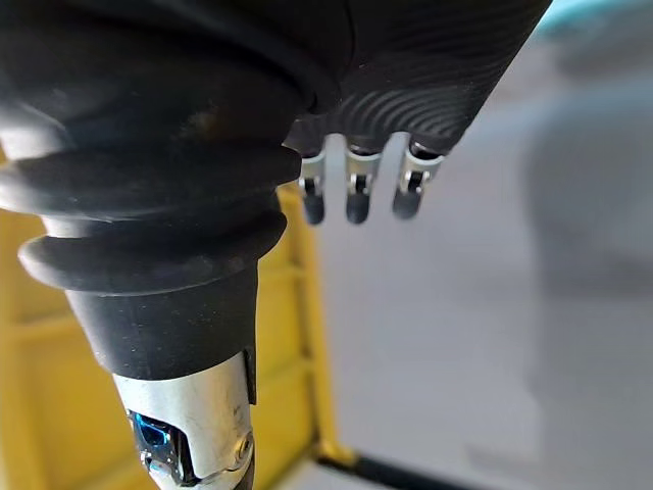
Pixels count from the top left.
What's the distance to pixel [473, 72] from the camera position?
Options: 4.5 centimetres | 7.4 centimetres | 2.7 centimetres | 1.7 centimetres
7.4 centimetres

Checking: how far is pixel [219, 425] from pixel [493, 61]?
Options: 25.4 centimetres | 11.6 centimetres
11.6 centimetres

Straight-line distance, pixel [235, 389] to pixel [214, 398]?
0.6 centimetres.

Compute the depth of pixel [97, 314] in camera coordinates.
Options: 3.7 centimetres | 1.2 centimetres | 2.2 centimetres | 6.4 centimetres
6.4 centimetres

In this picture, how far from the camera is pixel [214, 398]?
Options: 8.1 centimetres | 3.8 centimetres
8.1 centimetres

